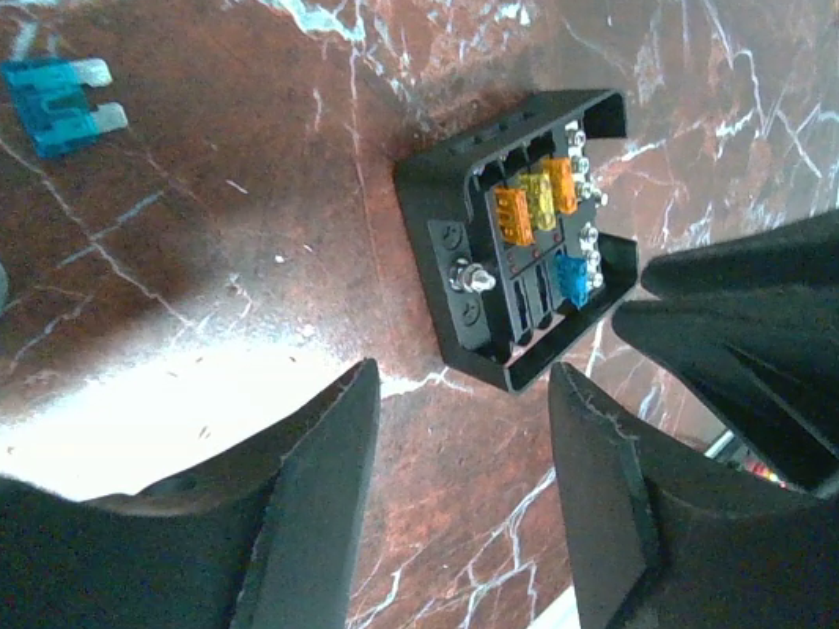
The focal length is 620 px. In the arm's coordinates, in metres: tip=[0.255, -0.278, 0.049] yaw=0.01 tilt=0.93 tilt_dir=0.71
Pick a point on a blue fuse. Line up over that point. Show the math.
Blue fuse: at (46, 87)
Where the gripper would land: (316, 313)
Error right in the image ≈ -0.058 m
Error up in the image ≈ 0.066 m
Image right, in the arm's axes = (cos(yaw), sin(yaw)) = (cos(0.01), sin(0.01)) = (1.000, 0.010)
Image up, in the arm's axes = (-sin(yaw), cos(yaw)) = (-0.010, 1.000)
Move = error right * image right + error up * image up = -0.058 * (1.000, 0.010) + 0.066 * (-0.010, 1.000) = (-0.059, 0.065) m
New position = tip + move = (0.255, -0.278) + (-0.059, 0.065) = (0.196, -0.213) m
Length of the move = sqrt((-0.059)^2 + 0.065^2) = 0.088 m
Lined up already (within 0.02 m)? 0.088 >= 0.02, so no
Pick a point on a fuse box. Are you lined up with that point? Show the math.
Fuse box: at (501, 202)
Where the gripper would land: (316, 313)
Error right in the image ≈ 0.056 m
Error up in the image ≈ 0.029 m
Image right, in the arm's axes = (cos(yaw), sin(yaw)) = (cos(0.01), sin(0.01)) = (1.000, 0.010)
Image up, in the arm's axes = (-sin(yaw), cos(yaw)) = (-0.010, 1.000)
Move = error right * image right + error up * image up = 0.056 * (1.000, 0.010) + 0.029 * (-0.010, 1.000) = (0.056, 0.030) m
New position = tip + move = (0.255, -0.278) + (0.056, 0.030) = (0.311, -0.248) m
Length of the move = sqrt(0.056^2 + 0.030^2) = 0.064 m
Lined up (within 0.02 m)? 0.064 >= 0.02, so no
